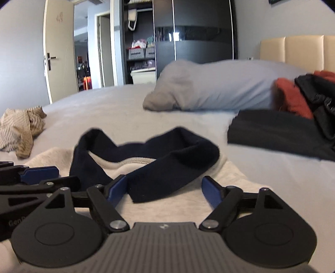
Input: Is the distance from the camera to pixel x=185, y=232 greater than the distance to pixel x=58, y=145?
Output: No.
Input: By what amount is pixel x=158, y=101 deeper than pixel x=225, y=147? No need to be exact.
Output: That's about 25 centimeters.
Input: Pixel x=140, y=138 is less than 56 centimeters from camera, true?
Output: Yes.
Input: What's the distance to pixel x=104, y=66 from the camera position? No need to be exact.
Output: It's 331 centimeters away.
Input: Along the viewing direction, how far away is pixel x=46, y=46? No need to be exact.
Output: 138 centimeters, roughly.
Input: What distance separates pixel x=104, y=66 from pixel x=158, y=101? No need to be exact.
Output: Straight line: 351 centimeters.
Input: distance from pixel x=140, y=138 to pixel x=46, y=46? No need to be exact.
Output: 228 centimeters
